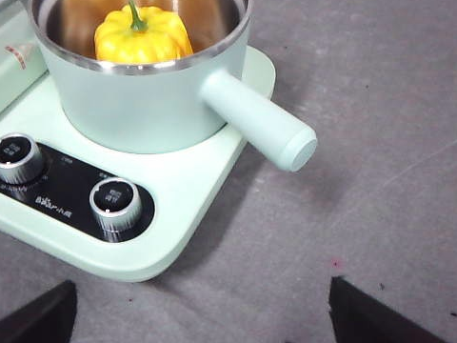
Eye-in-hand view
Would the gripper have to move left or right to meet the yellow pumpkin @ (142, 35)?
Left.
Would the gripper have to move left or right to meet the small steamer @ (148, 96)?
Left.
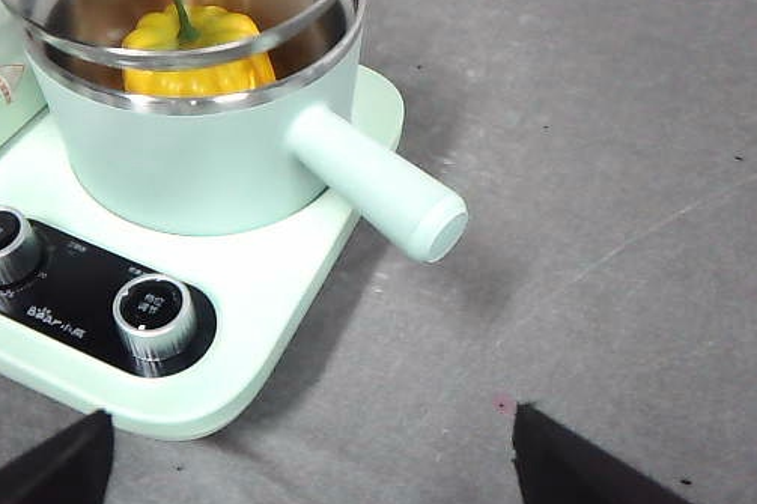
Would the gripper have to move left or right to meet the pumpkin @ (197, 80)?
Left.
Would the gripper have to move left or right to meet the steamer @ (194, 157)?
Left.
